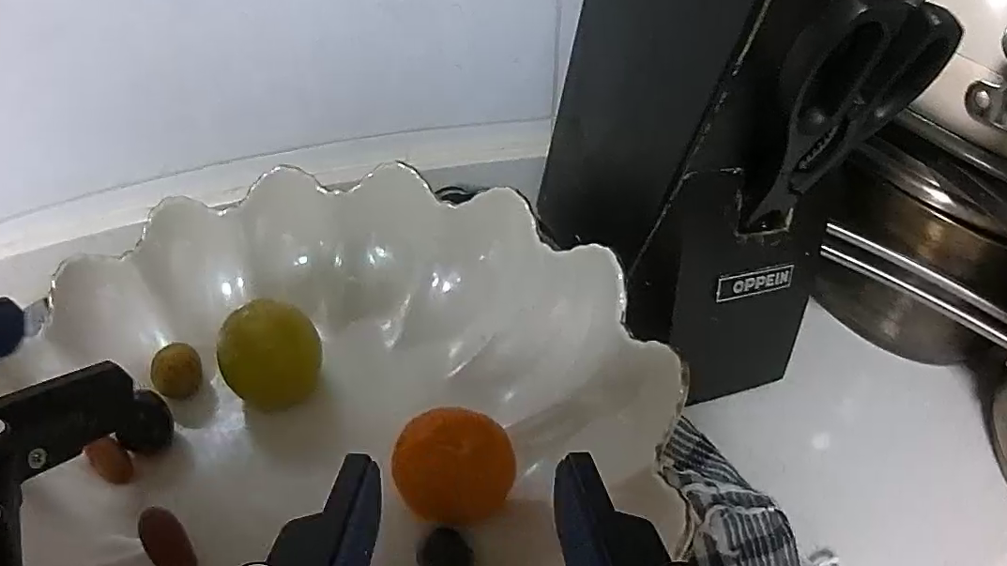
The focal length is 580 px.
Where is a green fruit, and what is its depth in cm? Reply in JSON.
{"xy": [268, 342], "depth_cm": 23.4}
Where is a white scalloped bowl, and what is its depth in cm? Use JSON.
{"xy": [430, 299], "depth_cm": 27.7}
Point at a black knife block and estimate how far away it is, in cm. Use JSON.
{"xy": [670, 114], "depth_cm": 18.2}
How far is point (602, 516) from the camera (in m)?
0.085
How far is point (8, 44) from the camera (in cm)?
22.7
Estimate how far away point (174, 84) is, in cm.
28.2
